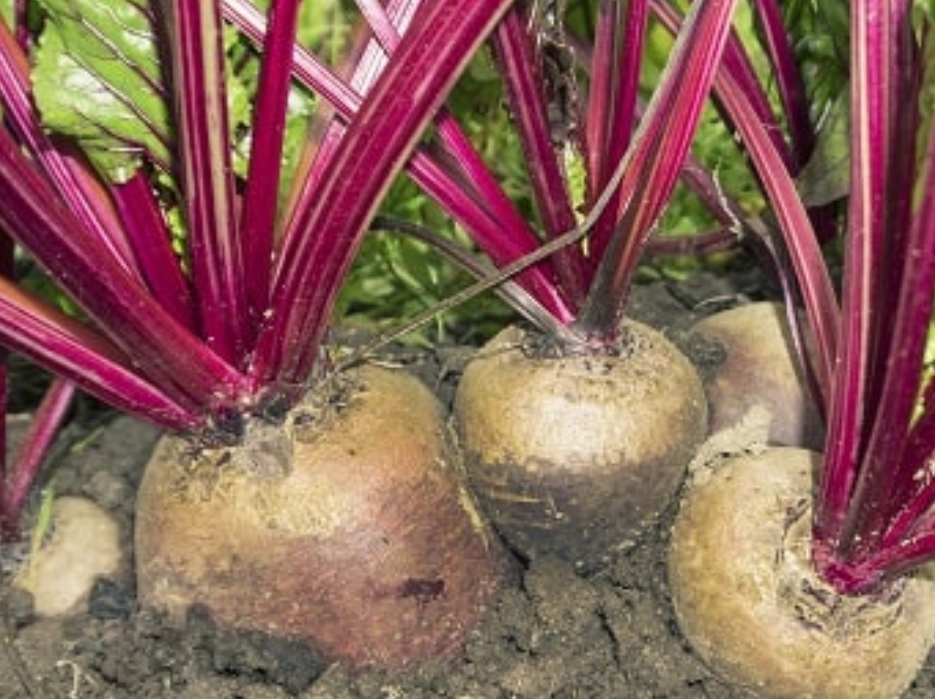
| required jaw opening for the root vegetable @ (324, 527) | 9.4 cm |
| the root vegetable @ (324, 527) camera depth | 45.4 cm |
